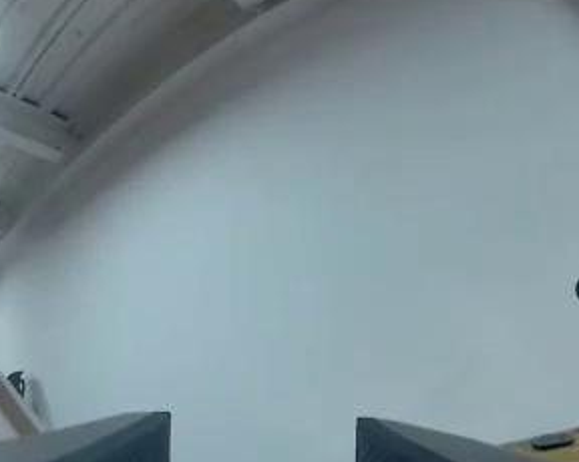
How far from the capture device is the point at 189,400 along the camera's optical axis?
1.048 m

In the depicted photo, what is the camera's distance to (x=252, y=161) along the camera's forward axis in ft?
3.932

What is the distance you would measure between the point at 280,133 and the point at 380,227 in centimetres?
54.8

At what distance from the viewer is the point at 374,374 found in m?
0.792

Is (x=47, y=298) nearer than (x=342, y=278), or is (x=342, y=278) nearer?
(x=342, y=278)

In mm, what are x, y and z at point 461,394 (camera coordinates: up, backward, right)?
(-412, -677, 459)

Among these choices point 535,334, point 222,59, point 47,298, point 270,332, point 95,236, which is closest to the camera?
point 535,334

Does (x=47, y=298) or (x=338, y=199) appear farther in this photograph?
(x=47, y=298)

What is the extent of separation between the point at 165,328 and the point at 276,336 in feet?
1.806

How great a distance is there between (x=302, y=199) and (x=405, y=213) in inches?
13.52

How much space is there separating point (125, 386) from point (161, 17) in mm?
2028

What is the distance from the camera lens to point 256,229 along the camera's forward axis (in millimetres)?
1106

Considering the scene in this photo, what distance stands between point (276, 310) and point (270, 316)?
3.1 cm

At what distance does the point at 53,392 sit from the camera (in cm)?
159.4

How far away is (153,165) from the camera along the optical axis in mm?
1521

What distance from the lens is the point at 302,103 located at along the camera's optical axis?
1.161 metres

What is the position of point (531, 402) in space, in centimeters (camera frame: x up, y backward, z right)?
(-40.8, -59.2, 62.4)

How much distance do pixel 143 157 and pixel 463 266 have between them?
1.598 meters

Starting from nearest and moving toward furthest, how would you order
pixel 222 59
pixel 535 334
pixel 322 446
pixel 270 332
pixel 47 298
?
pixel 535 334 < pixel 322 446 < pixel 270 332 < pixel 222 59 < pixel 47 298

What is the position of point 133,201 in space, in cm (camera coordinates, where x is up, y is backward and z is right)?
(17.4, -153.4, -83.7)

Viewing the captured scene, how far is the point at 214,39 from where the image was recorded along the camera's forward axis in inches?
54.79

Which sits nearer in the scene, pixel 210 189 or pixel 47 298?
pixel 210 189

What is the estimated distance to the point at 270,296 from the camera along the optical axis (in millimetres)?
1009
